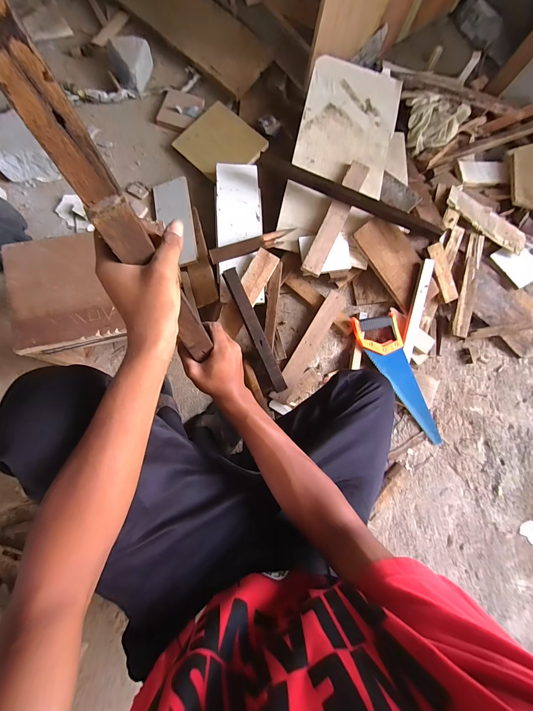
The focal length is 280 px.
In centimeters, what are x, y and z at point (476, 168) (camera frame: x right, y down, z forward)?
(66.8, -59.4, 94.5)

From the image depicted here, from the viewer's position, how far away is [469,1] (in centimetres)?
104.7

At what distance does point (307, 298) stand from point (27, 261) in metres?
0.648

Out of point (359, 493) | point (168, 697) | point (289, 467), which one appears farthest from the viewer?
point (359, 493)

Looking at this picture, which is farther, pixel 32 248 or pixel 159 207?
pixel 159 207

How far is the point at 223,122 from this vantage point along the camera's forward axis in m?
0.867

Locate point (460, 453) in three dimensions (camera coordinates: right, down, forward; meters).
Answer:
(0.576, 0.292, 0.852)

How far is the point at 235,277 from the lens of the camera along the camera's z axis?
702 mm

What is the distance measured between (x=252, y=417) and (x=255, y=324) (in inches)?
13.16

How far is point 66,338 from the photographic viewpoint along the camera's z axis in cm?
53.1

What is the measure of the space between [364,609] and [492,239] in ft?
3.442

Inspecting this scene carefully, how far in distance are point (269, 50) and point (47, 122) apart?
109.0 cm

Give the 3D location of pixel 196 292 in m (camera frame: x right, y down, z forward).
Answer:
(-0.190, -0.169, 0.766)

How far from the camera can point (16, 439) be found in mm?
283

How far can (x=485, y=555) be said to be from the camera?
0.793m

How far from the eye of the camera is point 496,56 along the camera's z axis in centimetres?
107.7

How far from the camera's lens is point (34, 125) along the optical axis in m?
0.188

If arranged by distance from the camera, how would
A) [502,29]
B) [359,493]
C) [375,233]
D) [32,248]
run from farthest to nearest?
1. [502,29]
2. [375,233]
3. [32,248]
4. [359,493]

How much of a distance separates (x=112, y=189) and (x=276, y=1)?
4.010 feet

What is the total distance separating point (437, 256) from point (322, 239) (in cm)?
34.3

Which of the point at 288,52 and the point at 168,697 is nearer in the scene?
the point at 168,697

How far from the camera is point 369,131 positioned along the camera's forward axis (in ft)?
2.717
